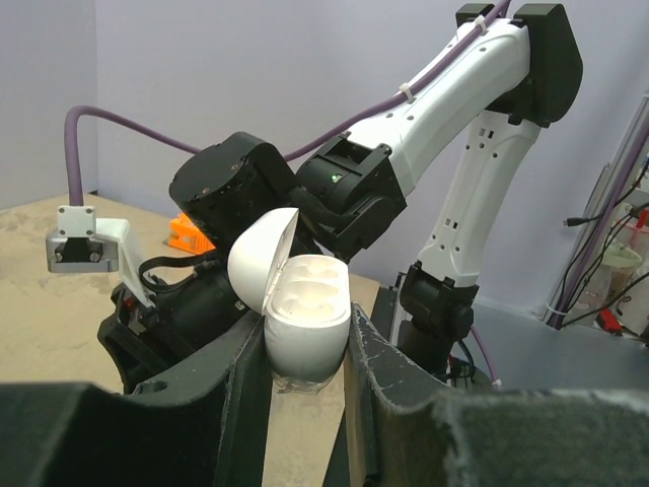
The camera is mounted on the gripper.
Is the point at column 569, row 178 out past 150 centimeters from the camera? no
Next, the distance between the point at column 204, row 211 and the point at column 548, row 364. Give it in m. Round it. Just about 0.61 meters.
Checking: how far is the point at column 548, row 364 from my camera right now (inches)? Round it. It's 24 inches away.
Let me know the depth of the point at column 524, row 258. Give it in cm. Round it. Around 75 centimeters.
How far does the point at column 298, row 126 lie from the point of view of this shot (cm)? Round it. The depth is 77 centimeters.
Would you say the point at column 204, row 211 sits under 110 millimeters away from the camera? no
